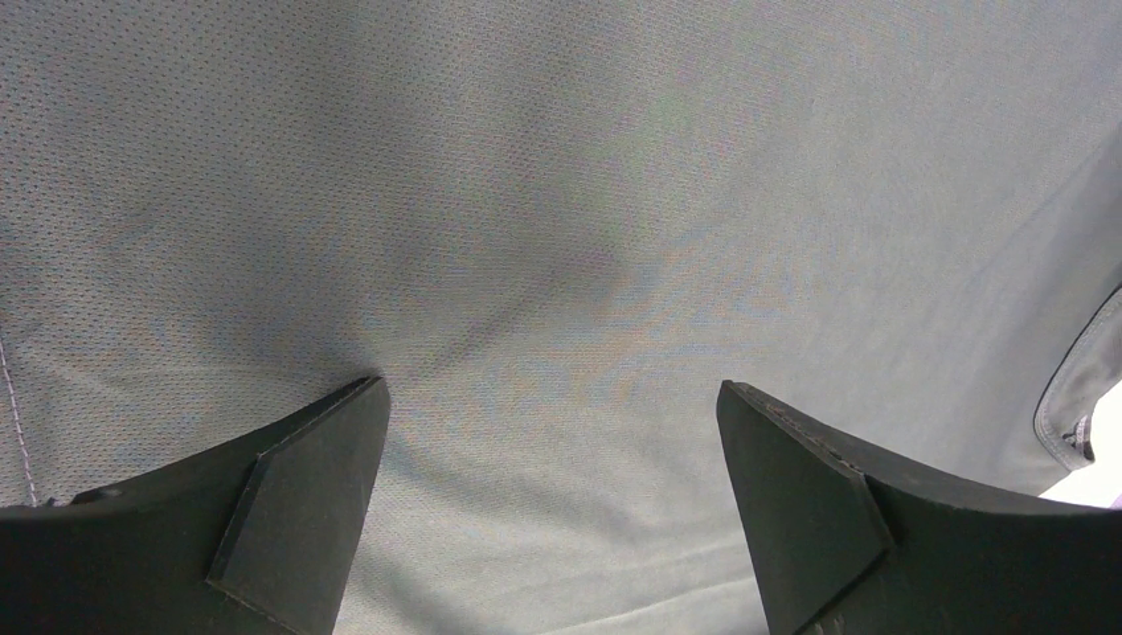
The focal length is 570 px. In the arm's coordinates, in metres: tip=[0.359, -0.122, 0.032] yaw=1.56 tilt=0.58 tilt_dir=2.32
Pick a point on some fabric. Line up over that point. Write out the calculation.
Fabric: at (566, 211)
Going straight down, the gripper lands at: (521, 354)
Error right in the picture ~ 0.014 m
Error up in the picture ~ 0.040 m
Picture right, in the arm's axes = (cos(yaw), sin(yaw)) = (cos(1.56), sin(1.56)) = (0.011, 1.000)
Picture up, in the arm's axes = (-sin(yaw), cos(yaw)) = (-1.000, 0.011)
Move = error right * picture right + error up * picture up = 0.014 * (0.011, 1.000) + 0.040 * (-1.000, 0.011) = (-0.040, 0.014) m
Goal = tip + move = (0.359, -0.122) + (-0.040, 0.014) = (0.319, -0.108) m
Distance to move = sqrt((-0.040)**2 + 0.014**2) = 0.042 m
Lined up before moving (within 0.02 m)? 0.042 >= 0.02, so no
